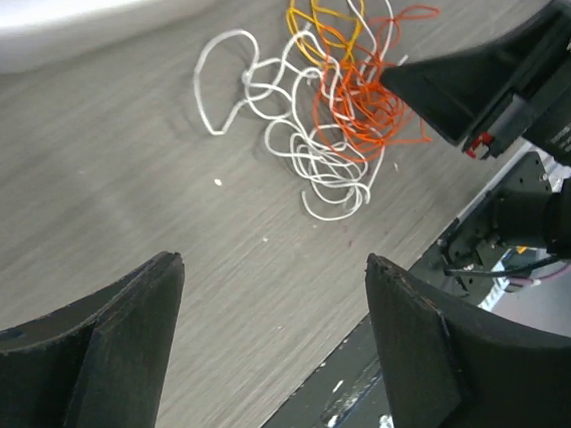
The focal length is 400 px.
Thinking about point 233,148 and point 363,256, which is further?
point 363,256

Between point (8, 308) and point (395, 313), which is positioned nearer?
point (395, 313)

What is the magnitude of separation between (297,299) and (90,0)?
0.884 ft

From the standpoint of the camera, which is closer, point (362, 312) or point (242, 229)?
point (242, 229)

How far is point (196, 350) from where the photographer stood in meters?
0.304

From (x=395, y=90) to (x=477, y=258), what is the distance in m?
0.243

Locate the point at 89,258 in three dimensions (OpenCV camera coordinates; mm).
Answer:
(-133, 30, 265)

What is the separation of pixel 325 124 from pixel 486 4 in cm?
27.1

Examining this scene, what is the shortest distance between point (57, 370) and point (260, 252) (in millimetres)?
263

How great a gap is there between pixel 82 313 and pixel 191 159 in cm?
22.0

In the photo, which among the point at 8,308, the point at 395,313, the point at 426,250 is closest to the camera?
the point at 395,313

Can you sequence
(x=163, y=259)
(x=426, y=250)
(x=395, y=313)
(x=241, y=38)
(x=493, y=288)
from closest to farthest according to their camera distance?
(x=395, y=313), (x=163, y=259), (x=241, y=38), (x=426, y=250), (x=493, y=288)

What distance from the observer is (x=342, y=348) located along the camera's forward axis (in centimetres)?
37.1

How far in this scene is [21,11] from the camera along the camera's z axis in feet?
0.410

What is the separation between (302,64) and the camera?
0.337m

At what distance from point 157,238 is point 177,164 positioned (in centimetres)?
5.6

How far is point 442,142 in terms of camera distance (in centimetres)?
42.4

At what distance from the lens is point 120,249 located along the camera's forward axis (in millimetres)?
275

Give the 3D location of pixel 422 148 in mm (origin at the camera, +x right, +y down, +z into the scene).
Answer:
(143, -68, 410)

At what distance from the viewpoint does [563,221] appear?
36.7 cm

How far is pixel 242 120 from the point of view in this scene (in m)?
0.314

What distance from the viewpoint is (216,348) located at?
0.312 m

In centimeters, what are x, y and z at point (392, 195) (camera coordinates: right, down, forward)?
(10.7, -1.8, 39.3)
